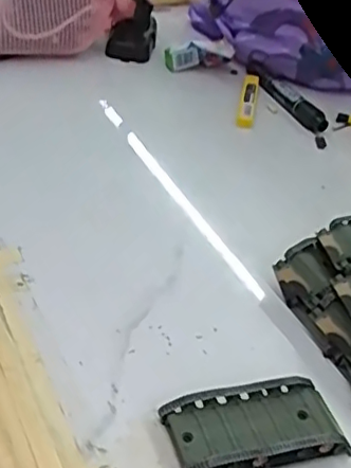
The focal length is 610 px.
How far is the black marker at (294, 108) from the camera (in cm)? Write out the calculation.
Edge pixels: (259, 76), (327, 128)
Real size across the view ~ 8.8 cm
Size in the image = sqrt((327 - 259)**2 + (128 - 76)**2) = 86 px
Depth = focal length * real size / size in the image = 610 * 8.8 / 86 = 62.4 cm
